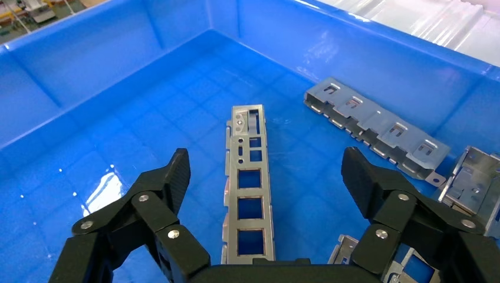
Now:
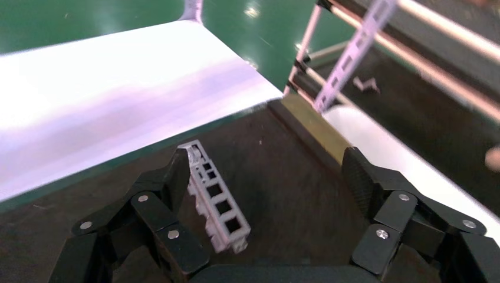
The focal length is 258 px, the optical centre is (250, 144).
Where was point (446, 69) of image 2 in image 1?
out of view
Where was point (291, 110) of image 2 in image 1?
hidden
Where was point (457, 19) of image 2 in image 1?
out of view
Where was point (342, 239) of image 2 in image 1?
out of view
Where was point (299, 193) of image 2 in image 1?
out of view
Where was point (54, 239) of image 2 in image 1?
out of view
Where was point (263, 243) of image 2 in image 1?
out of view
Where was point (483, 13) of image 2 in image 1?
out of view
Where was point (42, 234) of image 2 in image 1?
out of view
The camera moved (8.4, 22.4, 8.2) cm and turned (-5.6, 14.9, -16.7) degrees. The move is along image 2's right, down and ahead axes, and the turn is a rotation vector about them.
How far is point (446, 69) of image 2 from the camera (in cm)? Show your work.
Match in image 1: out of view, so can't triangulate
Depth ≈ 71.0 cm
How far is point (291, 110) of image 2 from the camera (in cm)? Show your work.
Match in image 1: hidden, so can't triangulate
Depth ≈ 39.5 cm
